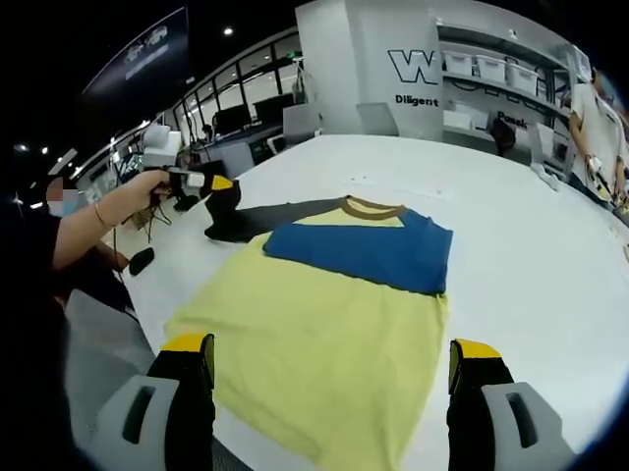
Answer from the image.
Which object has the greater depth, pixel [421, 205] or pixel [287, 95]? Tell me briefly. Pixel [287, 95], I'd say.
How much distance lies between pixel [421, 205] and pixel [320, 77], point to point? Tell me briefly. Looks like 2.52 meters.
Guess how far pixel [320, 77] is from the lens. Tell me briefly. 1.92 meters.
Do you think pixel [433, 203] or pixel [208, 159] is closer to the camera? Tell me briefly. Pixel [433, 203], it seems.
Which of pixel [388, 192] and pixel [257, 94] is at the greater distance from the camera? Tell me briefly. I'd go with pixel [257, 94].
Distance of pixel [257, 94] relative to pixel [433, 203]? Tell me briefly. It comes to 4.25 meters.
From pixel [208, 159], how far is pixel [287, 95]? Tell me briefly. Around 1.61 meters.
